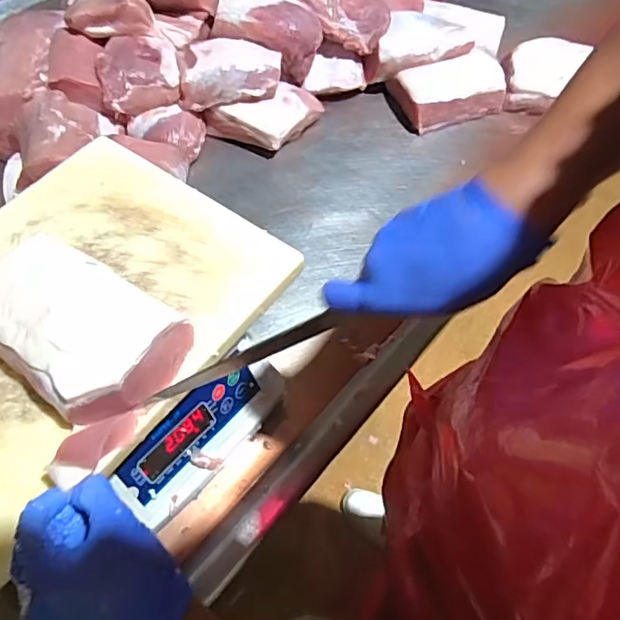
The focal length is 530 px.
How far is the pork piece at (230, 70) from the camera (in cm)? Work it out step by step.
Endpoints: (181, 75), (281, 75)
Real size ≈ 16.0 cm
Apparent size = 281 − 181 = 100 px
Depth = focal length × real size / apparent size = 530 × 16.0 / 100 = 84.8 cm
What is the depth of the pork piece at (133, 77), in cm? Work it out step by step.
Endpoints: (97, 76), (180, 76)
Real size ≈ 13.2 cm
Apparent size = 180 − 97 = 83 px
Depth = focal length × real size / apparent size = 530 × 13.2 / 83 = 84.3 cm
